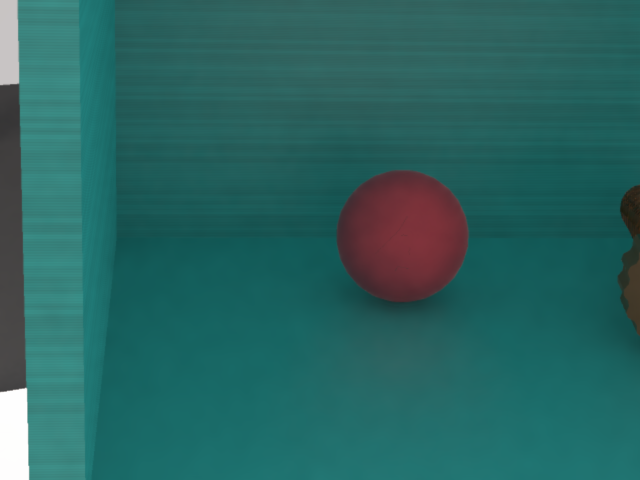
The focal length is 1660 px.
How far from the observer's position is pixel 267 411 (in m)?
0.416

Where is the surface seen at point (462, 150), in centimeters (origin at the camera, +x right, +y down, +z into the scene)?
(4.9, -3.1, 56.6)

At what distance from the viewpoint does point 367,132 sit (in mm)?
561

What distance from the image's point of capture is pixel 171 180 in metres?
0.560

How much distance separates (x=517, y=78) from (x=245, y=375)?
6.84 inches

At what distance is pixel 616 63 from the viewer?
56.2 centimetres

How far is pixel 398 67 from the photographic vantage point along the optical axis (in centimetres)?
55.6

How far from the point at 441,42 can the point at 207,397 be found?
7.17 inches

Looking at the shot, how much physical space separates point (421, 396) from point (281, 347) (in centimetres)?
5.1

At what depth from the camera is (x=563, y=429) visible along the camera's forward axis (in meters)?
0.410

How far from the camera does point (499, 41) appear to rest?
0.557m

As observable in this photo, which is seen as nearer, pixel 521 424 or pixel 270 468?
pixel 270 468

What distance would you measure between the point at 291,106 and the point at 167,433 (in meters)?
0.182

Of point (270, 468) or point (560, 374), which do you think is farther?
point (560, 374)

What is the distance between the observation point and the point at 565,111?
22.26 inches

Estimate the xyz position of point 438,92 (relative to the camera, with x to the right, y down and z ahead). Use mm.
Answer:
(40, -50, 560)

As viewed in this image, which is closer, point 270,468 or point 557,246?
point 270,468

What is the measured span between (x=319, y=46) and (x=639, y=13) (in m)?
0.108

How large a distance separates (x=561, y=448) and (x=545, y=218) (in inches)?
7.36

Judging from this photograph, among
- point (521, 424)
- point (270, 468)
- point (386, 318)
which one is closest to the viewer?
point (270, 468)

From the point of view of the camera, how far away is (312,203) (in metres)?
0.566

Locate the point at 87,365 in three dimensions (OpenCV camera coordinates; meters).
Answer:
(-0.050, 0.027, 0.356)

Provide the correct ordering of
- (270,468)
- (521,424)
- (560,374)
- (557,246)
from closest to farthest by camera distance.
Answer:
(270,468) → (521,424) → (560,374) → (557,246)
